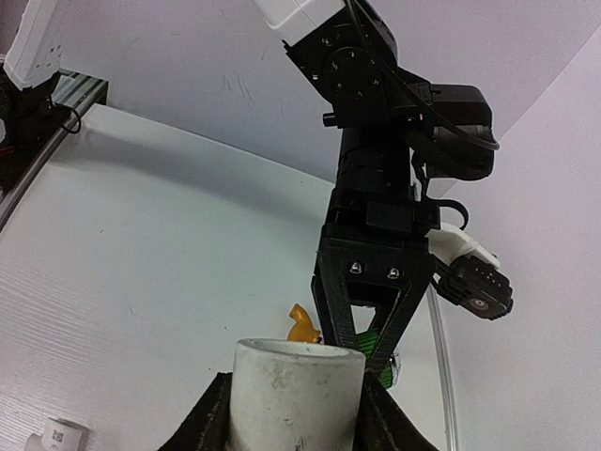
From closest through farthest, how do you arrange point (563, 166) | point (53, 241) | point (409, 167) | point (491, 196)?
point (409, 167) < point (53, 241) < point (563, 166) < point (491, 196)

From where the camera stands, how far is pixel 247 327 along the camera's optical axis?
0.398 m

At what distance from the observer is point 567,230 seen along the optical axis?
38.0 centimetres

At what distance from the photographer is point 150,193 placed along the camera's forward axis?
0.451 m

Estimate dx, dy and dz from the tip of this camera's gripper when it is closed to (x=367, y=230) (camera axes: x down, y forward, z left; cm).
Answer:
(-4.9, 7.8, -3.8)

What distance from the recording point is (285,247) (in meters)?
0.502

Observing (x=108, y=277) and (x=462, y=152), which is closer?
(x=462, y=152)

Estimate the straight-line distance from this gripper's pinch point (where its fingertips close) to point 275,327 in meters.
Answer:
0.332

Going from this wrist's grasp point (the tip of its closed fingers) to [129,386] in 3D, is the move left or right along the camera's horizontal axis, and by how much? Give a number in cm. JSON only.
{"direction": "left", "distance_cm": 18.1}

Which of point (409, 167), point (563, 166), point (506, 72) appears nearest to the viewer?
point (409, 167)

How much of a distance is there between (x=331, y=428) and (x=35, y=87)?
18.28 inches

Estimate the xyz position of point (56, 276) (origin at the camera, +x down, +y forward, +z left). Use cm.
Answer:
(6.2, 31.8, 28.8)

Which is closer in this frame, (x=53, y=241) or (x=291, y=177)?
(x=53, y=241)

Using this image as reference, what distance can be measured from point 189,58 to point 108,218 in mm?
293

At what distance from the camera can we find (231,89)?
1.712 feet

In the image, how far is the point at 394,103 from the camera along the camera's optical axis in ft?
0.638

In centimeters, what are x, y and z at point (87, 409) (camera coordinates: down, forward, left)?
(19.3, 25.4, 21.6)

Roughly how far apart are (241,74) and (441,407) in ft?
2.128

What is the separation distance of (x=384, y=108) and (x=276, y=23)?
0.086 meters

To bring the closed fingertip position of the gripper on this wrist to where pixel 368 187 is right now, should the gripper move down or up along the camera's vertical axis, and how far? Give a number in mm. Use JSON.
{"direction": "up", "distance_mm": 76}

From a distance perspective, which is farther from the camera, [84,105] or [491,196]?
[491,196]

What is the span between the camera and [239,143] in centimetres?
60.9

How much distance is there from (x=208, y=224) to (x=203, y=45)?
29.2cm

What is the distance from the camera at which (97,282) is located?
34.1 centimetres

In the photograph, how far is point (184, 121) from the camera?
57.0 centimetres

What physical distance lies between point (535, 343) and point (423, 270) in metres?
0.400

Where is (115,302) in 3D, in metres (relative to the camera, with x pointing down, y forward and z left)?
(0.091, 0.339, 0.212)
